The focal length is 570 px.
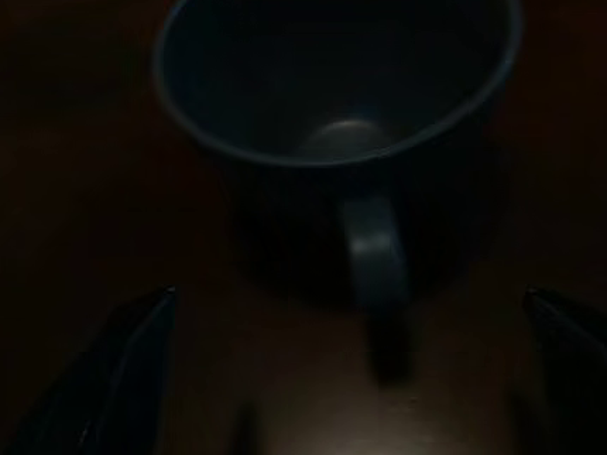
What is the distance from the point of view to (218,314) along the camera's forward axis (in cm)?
19.1

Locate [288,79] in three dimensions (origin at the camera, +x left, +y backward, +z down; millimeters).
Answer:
(5, -212, -55)

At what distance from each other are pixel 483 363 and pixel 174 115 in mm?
111

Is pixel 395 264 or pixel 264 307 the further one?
pixel 264 307

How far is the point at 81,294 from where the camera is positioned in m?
0.203

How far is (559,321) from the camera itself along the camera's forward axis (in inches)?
3.84

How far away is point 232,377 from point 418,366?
0.057 m

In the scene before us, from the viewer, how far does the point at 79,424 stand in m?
0.071

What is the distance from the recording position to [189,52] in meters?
0.178

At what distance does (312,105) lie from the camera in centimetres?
21.8

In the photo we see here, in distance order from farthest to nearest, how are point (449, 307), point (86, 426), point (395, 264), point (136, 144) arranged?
point (136, 144)
point (449, 307)
point (395, 264)
point (86, 426)

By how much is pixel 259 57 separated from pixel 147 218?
0.240 feet

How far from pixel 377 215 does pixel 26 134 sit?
18.7 centimetres

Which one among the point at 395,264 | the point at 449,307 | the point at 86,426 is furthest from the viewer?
the point at 449,307

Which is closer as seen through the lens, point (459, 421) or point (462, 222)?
point (459, 421)

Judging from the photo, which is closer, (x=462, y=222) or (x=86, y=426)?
(x=86, y=426)

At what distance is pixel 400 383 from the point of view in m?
0.168

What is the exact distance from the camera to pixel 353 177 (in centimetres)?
13.6

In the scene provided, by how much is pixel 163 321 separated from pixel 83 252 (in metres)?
0.128

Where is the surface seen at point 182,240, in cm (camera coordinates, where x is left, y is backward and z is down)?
(4.4, -20.9, 0.5)

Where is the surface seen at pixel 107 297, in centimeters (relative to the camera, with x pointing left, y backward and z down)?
(6.9, -20.0, 2.5)

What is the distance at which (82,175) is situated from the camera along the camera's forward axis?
0.234m

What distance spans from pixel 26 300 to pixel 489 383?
16.0 cm
